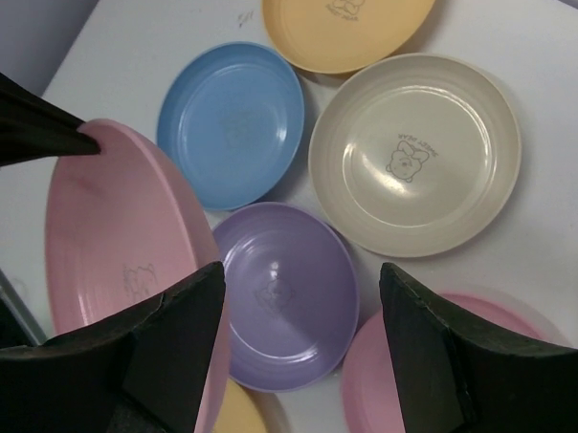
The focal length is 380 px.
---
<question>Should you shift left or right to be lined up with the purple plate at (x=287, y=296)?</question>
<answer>left</answer>
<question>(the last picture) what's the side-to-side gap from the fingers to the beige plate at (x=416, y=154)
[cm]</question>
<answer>right: 10.7 cm</answer>
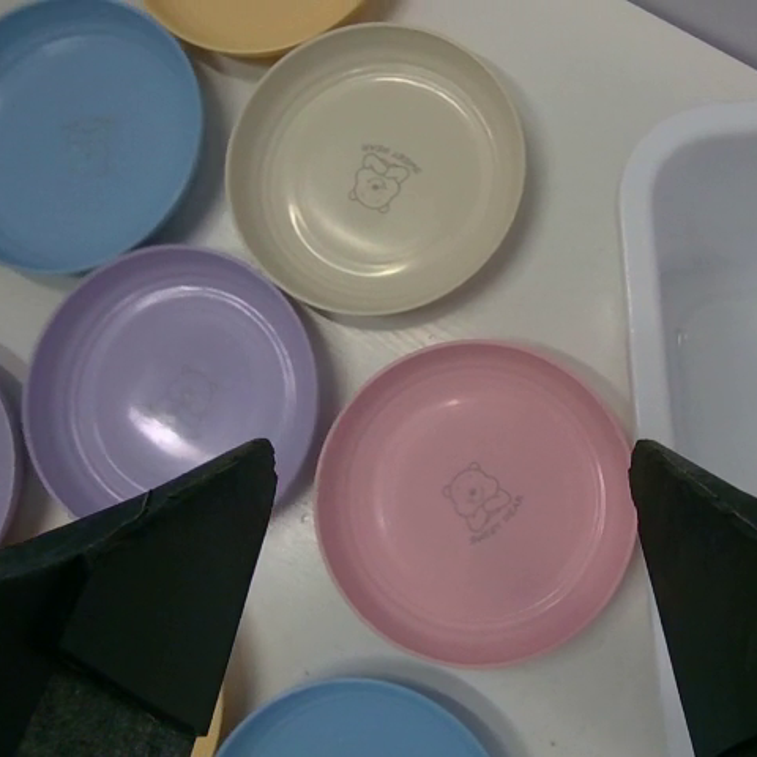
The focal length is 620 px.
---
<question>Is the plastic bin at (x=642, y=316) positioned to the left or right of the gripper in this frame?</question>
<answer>right</answer>
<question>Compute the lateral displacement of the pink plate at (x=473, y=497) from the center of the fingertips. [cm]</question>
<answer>right: 0.6 cm</answer>
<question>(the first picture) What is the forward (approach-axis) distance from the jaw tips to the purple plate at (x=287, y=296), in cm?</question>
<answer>roughly 12.0 cm</answer>
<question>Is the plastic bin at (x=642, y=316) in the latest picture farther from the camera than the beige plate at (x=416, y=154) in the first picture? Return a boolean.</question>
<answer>false</answer>
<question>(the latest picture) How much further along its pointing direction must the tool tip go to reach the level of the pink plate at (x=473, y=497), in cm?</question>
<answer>roughly 11.5 cm</answer>
